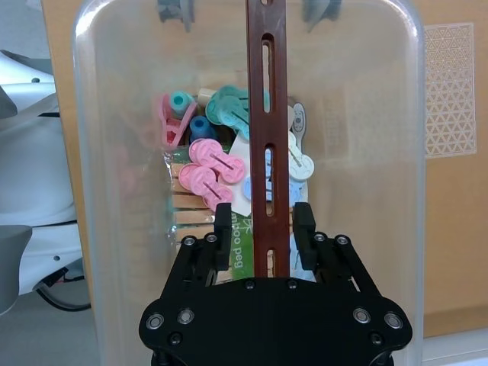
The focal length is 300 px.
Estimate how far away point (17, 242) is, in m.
0.316
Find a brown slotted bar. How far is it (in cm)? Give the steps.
Pixel: (267, 24)
Endpoints: (250, 138), (287, 138)
Size in pixels = 287 - 250 = 37 px
True size ≈ 1.9 cm
Distance = focal length × true size / size in pixels = 300 × 1.9 / 37 = 15.4 cm
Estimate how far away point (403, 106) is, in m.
0.176
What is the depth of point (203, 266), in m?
0.143
